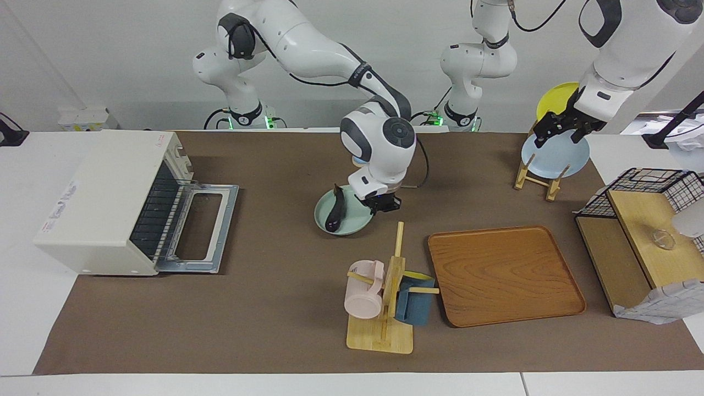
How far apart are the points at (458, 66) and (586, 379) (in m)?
0.940
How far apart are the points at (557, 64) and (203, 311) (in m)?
1.960
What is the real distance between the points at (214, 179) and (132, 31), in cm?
97.1
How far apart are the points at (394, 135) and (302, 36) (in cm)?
30.1
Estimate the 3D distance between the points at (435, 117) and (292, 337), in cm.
103.4
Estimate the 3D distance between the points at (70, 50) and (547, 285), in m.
2.167
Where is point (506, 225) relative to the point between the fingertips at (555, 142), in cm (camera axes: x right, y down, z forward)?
-1.0, 21.3, 22.6
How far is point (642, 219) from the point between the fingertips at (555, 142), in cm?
32.7
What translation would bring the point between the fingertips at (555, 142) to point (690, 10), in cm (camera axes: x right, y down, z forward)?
0.7, -13.8, -30.9
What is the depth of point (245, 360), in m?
0.798
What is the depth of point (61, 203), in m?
0.791
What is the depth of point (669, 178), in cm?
87.6
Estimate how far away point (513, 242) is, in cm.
98.7
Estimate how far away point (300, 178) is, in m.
1.118
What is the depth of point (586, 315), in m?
0.871
